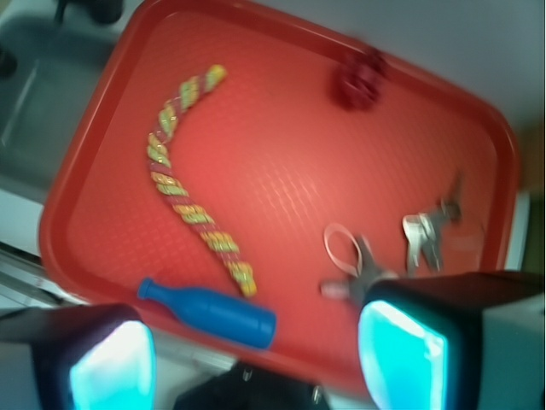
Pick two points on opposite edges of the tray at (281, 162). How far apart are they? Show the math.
True size ≈ 29.9 cm
Edges: (230, 351), (348, 38)
Apparent size = √((348 − 230)² + (351 − 38)²) = 335 px
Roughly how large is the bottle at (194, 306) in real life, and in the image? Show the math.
True size ≈ 10.9 cm
Edges: (139, 288), (274, 333)
Apparent size = √((274 − 139)² + (333 − 288)²) = 142 px
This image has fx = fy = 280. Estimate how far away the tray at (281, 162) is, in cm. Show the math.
Distance from the camera = focal length × true size ÷ apparent size = 280 × 29.9 ÷ 335 = 25.0 cm
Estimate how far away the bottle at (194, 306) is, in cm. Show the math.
Distance from the camera = focal length × true size ÷ apparent size = 280 × 10.9 ÷ 142 = 21.5 cm
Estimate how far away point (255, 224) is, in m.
0.24
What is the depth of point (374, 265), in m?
0.24
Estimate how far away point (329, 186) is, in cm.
25.4
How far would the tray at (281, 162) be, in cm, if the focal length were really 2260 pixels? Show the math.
Distance from the camera = focal length × true size ÷ apparent size = 2260 × 29.9 ÷ 335 = 201.7 cm
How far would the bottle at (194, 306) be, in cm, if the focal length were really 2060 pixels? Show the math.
Distance from the camera = focal length × true size ÷ apparent size = 2060 × 10.9 ÷ 142 = 158.1 cm
